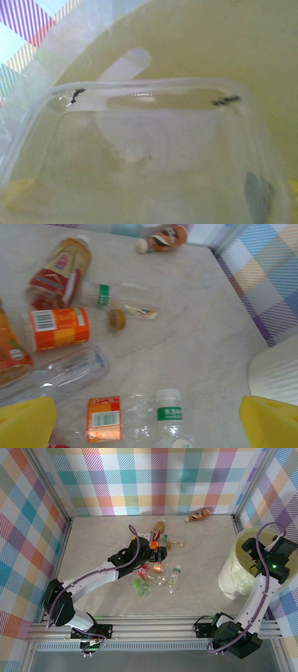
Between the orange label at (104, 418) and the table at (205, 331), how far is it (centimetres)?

around 32.9 centimeters

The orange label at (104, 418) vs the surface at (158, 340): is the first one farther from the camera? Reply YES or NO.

NO

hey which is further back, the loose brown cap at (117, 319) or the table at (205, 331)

the table

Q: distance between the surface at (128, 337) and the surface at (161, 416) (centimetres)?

around 15.9 centimeters

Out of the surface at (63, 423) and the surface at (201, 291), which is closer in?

the surface at (63, 423)

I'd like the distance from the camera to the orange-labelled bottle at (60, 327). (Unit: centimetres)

around 25.5 centimeters

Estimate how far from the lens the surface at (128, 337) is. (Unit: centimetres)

around 36.3 centimeters

